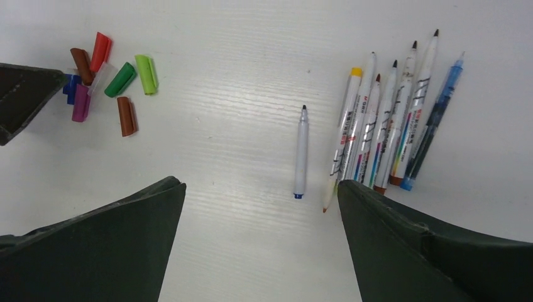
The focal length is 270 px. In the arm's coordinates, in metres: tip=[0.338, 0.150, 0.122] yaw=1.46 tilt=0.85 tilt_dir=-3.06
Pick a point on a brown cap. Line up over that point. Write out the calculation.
Brown cap: pixel (126, 110)
Where the gripper would land: (286, 163)
Offset right in the image ≈ -0.168 m
Offset up in the image ≈ 0.053 m
Image right, in the arm's axes = (cos(yaw), sin(yaw)) = (cos(1.46), sin(1.46)) = (0.111, 0.994)
Image up, in the arm's axes = (-sin(yaw), cos(yaw)) = (-0.994, 0.111)
Move = offset right · image right + offset up · image up = -0.168 · (0.111, 0.994) + 0.053 · (-0.994, 0.111) = (-0.071, -0.161) m
Goal = tip + move = (0.338, 0.150) + (-0.071, -0.161) = (0.267, -0.011) m
Distance to move = √((-0.071)² + (-0.161)²) = 0.176 m
Already lined up (within 0.02 m)? 0.176 ≥ 0.02, so no
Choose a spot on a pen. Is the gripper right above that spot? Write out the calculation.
Pen: pixel (456, 69)
Where the gripper would land: (286, 163)
Offset right in the image ≈ 0.142 m
Offset up in the image ≈ 0.082 m
Image right, in the arm's axes = (cos(yaw), sin(yaw)) = (cos(1.46), sin(1.46)) = (0.111, 0.994)
Image up, in the arm's axes = (-sin(yaw), cos(yaw)) = (-0.994, 0.111)
Move = offset right · image right + offset up · image up = 0.142 · (0.111, 0.994) + 0.082 · (-0.994, 0.111) = (-0.066, 0.150) m
Goal = tip + move = (0.338, 0.150) + (-0.066, 0.150) = (0.272, 0.300) m
Distance to move = √((-0.066)² + 0.150²) = 0.164 m
Lined up (within 0.02 m)? 0.164 ≥ 0.02, so no
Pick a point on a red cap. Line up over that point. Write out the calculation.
Red cap: pixel (102, 44)
Where the gripper would land: (286, 163)
Offset right in the image ≈ -0.196 m
Offset up in the image ≈ 0.123 m
Image right, in the arm's axes = (cos(yaw), sin(yaw)) = (cos(1.46), sin(1.46)) = (0.111, 0.994)
Image up, in the arm's axes = (-sin(yaw), cos(yaw)) = (-0.994, 0.111)
Move = offset right · image right + offset up · image up = -0.196 · (0.111, 0.994) + 0.123 · (-0.994, 0.111) = (-0.144, -0.181) m
Goal = tip + move = (0.338, 0.150) + (-0.144, -0.181) = (0.194, -0.031) m
Distance to move = √((-0.144)² + (-0.181)²) = 0.231 m
Already lined up (within 0.02 m)? 0.231 ≥ 0.02, so no
